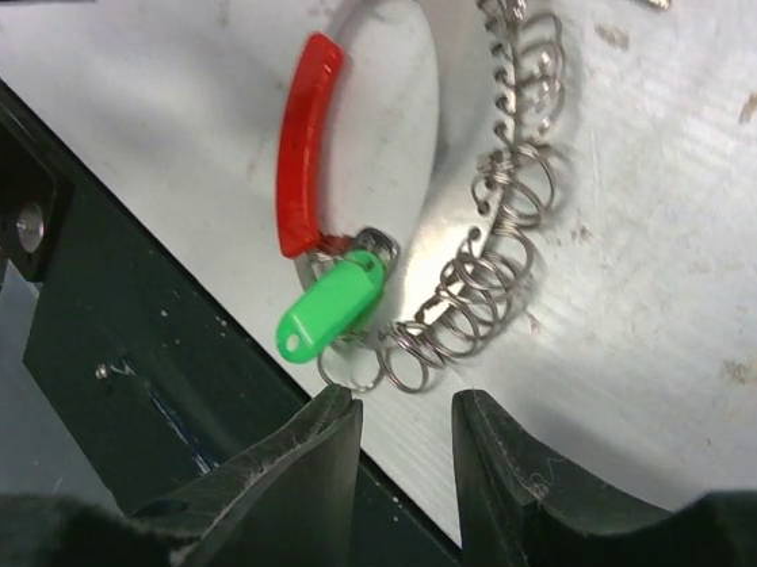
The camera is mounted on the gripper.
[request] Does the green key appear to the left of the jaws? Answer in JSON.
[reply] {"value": true}
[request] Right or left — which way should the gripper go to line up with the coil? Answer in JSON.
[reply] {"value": "right"}
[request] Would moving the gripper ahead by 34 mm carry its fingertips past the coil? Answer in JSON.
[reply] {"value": false}
